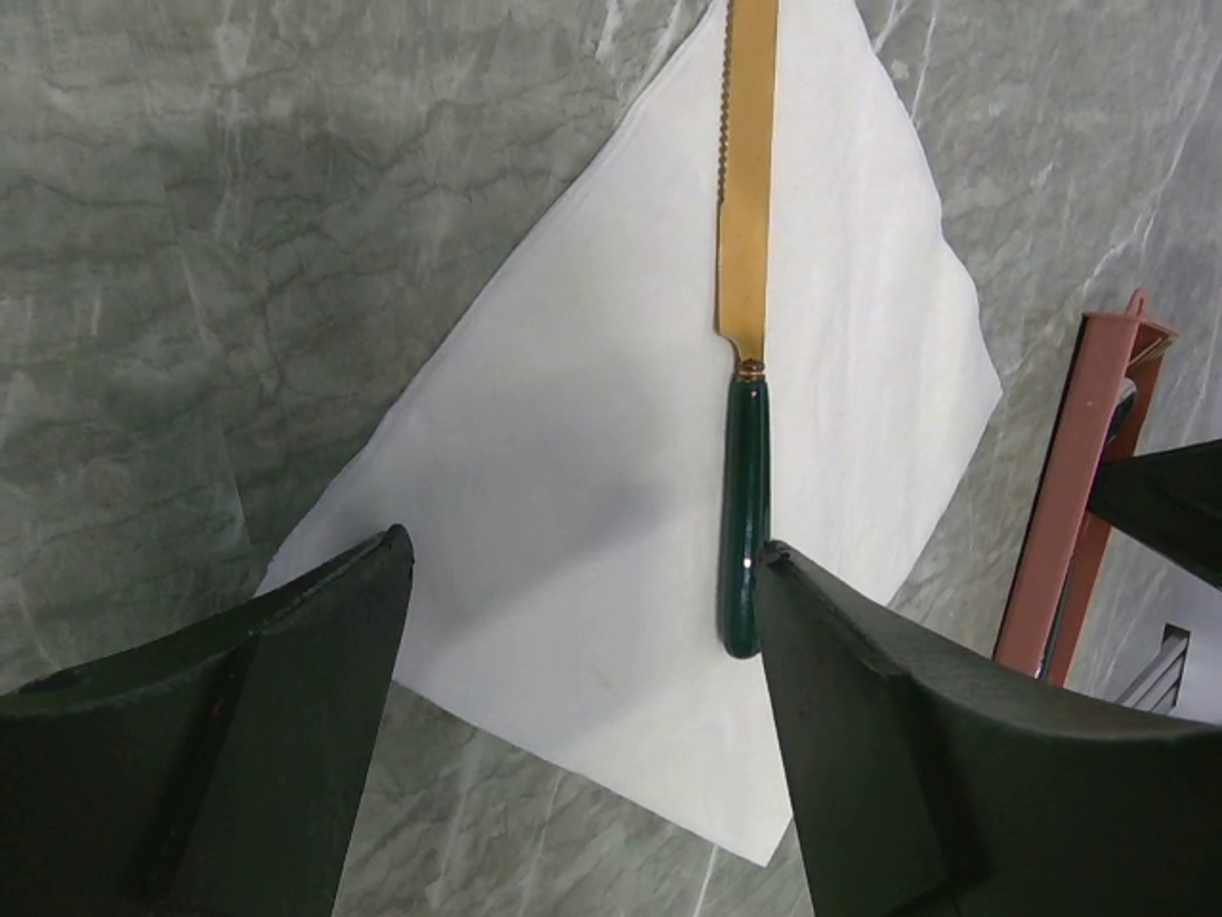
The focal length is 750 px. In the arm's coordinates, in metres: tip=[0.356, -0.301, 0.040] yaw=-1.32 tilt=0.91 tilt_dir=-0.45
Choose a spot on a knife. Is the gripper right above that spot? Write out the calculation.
Knife: pixel (749, 85)
Where the gripper would land: (511, 521)
Error right in the image ≈ 0.064 m
Error up in the image ≈ 0.099 m
Image right, in the arm's axes = (cos(yaw), sin(yaw)) = (cos(-1.32), sin(-1.32)) = (0.248, -0.969)
Image up, in the arm's axes = (-sin(yaw), cos(yaw)) = (0.969, 0.248)
Move = error right · image right + error up · image up = 0.064 · (0.248, -0.969) + 0.099 · (0.969, 0.248) = (0.112, -0.037) m
Goal = tip + move = (0.356, -0.301) + (0.112, -0.037) = (0.468, -0.338) m
Length of the move = √(0.112² + (-0.037)²) = 0.118 m
Lined up (within 0.02 m)? 0.118 ≥ 0.02, so no
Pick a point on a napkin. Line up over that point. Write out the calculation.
Napkin: pixel (545, 459)
Where the gripper would land: (511, 521)
Error right in the image ≈ 0.009 m
Error up in the image ≈ 0.013 m
Image right, in the arm's axes = (cos(yaw), sin(yaw)) = (cos(-1.32), sin(-1.32)) = (0.248, -0.969)
Image up, in the arm's axes = (-sin(yaw), cos(yaw)) = (0.969, 0.248)
Move = error right · image right + error up · image up = 0.009 · (0.248, -0.969) + 0.013 · (0.969, 0.248) = (0.015, -0.005) m
Goal = tip + move = (0.356, -0.301) + (0.015, -0.005) = (0.371, -0.306) m
Length of the move = √(0.015² + (-0.005)²) = 0.016 m
Lined up already (within 0.02 m)? 0.016 < 0.02, so yes
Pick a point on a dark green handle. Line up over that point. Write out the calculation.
Dark green handle: pixel (745, 511)
Where the gripper would land: (511, 521)
Error right in the image ≈ 0.069 m
Error up in the image ≈ -0.008 m
Image right, in the arm's axes = (cos(yaw), sin(yaw)) = (cos(-1.32), sin(-1.32)) = (0.248, -0.969)
Image up, in the arm's axes = (-sin(yaw), cos(yaw)) = (0.969, 0.248)
Move = error right · image right + error up · image up = 0.069 · (0.248, -0.969) + (-0.008) · (0.969, 0.248) = (0.009, -0.069) m
Goal = tip + move = (0.356, -0.301) + (0.009, -0.069) = (0.365, -0.370) m
Length of the move = √(0.009² + (-0.069)²) = 0.070 m
Lined up already (within 0.02 m)? 0.070 ≥ 0.02, so no
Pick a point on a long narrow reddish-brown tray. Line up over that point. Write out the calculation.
Long narrow reddish-brown tray: pixel (1121, 344)
Where the gripper would land: (511, 521)
Error right in the image ≈ 0.295 m
Error up in the image ≈ 0.029 m
Image right, in the arm's axes = (cos(yaw), sin(yaw)) = (cos(-1.32), sin(-1.32)) = (0.248, -0.969)
Image up, in the arm's axes = (-sin(yaw), cos(yaw)) = (0.969, 0.248)
Move = error right · image right + error up · image up = 0.295 · (0.248, -0.969) + 0.029 · (0.969, 0.248) = (0.101, -0.279) m
Goal = tip + move = (0.356, -0.301) + (0.101, -0.279) = (0.457, -0.580) m
Length of the move = √(0.101² + (-0.279)²) = 0.297 m
Lined up already (within 0.02 m)? 0.297 ≥ 0.02, so no
